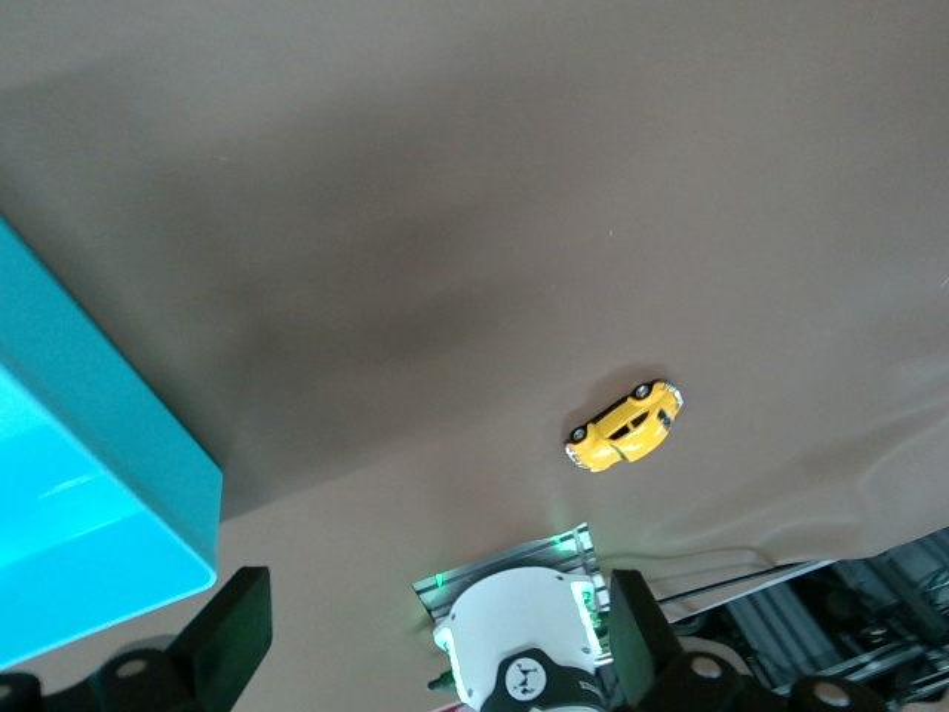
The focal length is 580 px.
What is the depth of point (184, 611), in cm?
55.5
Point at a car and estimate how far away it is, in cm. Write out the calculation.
Pixel: (623, 424)
Edge pixels: (578, 465), (679, 395)
Apparent size = √((679 − 578)² + (465 − 395)²) = 123 px
Actual size ≈ 11.0 cm
Distance from the camera = focal length × actual size ÷ apparent size = 580 × 11.0 ÷ 123 = 51.9 cm
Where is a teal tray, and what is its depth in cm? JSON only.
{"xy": [89, 447], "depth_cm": 32.8}
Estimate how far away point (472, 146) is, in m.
0.372
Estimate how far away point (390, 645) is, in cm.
66.1
